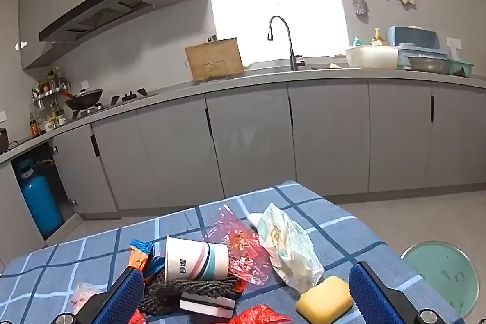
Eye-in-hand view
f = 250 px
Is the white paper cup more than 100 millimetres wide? No
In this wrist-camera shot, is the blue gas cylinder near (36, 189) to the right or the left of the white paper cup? left
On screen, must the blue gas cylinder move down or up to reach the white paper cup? down
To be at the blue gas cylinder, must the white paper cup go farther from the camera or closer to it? farther
